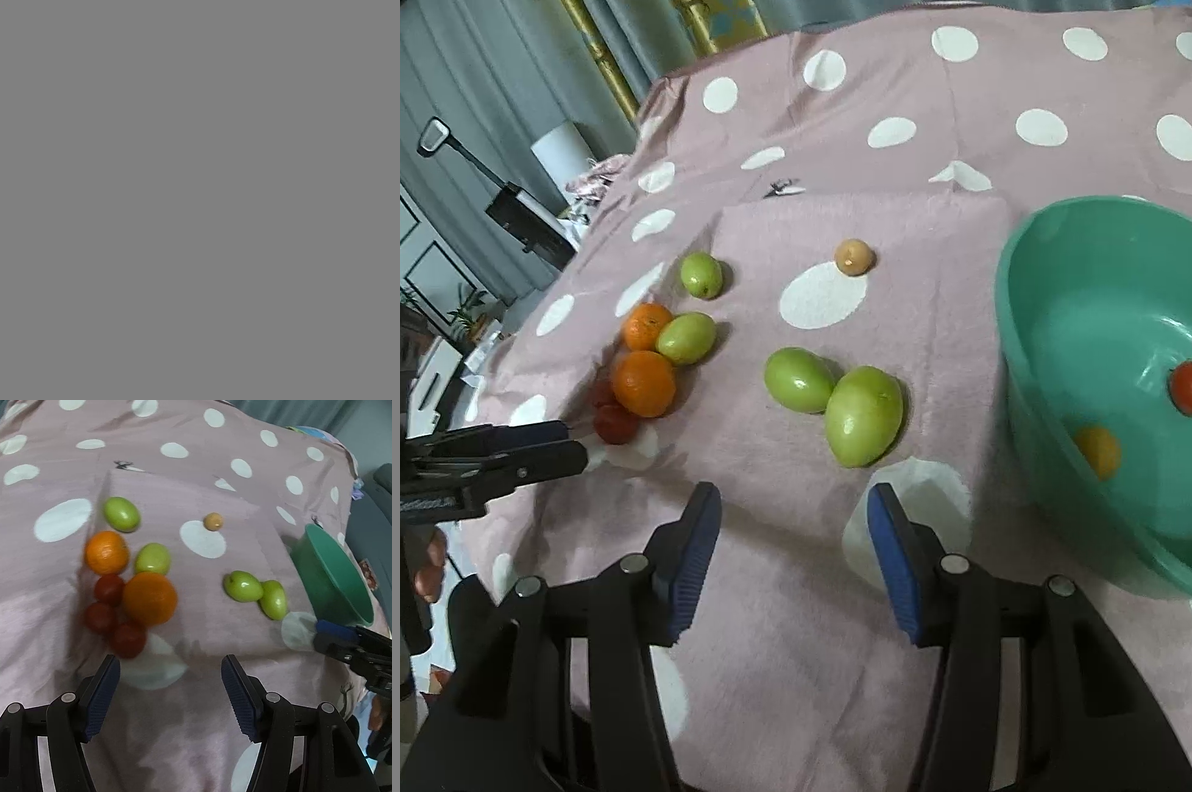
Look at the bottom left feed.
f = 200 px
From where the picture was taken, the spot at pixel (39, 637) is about 10.9 cm away.
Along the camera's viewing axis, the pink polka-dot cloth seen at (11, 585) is 12.1 cm out.
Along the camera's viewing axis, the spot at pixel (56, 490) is 19.4 cm out.
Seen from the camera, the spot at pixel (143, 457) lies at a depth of 34.8 cm.
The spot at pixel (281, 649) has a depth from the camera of 21.9 cm.
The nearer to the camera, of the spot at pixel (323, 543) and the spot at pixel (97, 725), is the spot at pixel (97, 725).
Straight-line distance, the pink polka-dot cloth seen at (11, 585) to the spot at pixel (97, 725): 14.9 cm.
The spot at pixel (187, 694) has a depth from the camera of 12.9 cm.
